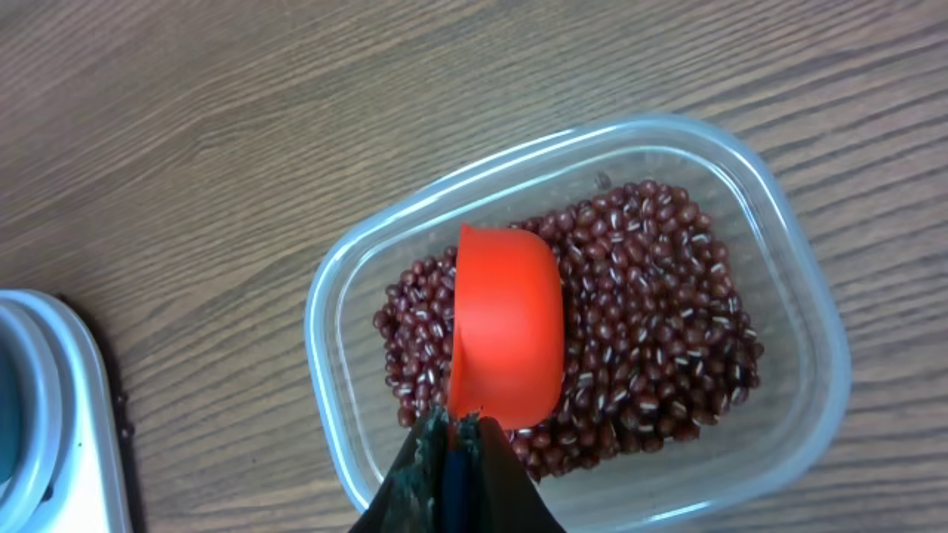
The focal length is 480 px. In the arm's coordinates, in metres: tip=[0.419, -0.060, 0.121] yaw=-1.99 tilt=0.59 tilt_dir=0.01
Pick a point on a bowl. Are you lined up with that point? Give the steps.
Bowl: at (751, 453)
Going straight down, the gripper lands at: (545, 370)
Gap right in the picture: about 0.065 m
Gap up in the picture: about -0.013 m
Picture right, in the arm's axes = (cos(yaw), sin(yaw)) = (cos(-1.99), sin(-1.99)) = (-0.407, -0.913)
Picture up, in the arm's axes = (-sin(yaw), cos(yaw)) = (0.913, -0.407)
Move = gap right * picture right + gap up * picture up = 0.065 * (-0.407, -0.913) + (-0.013) * (0.913, -0.407) = (-0.038, -0.054) m
New position = tip + move = (0.419, -0.060) + (-0.038, -0.054) = (0.381, -0.114) m
Distance to move = sqrt((-0.038)^2 + (-0.054)^2) = 0.066 m
Lined up (within 0.02 m)? 0.066 >= 0.02, so no
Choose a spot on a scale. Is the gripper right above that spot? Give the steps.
Scale: at (64, 495)
Going straight down, the gripper lands at: (545, 370)
Gap right in the picture: about -0.260 m
Gap up in the picture: about -0.075 m
Picture right, in the arm's axes = (cos(yaw), sin(yaw)) = (cos(-1.99), sin(-1.99)) = (-0.407, -0.913)
Picture up, in the arm's axes = (-sin(yaw), cos(yaw)) = (0.913, -0.407)
Move = gap right * picture right + gap up * picture up = -0.260 * (-0.407, -0.913) + (-0.075) * (0.913, -0.407) = (0.037, 0.268) m
New position = tip + move = (0.419, -0.060) + (0.037, 0.268) = (0.456, 0.208) m
Distance to move = sqrt(0.037^2 + 0.268^2) = 0.271 m
Lined up (within 0.02 m)? 0.271 >= 0.02, so no
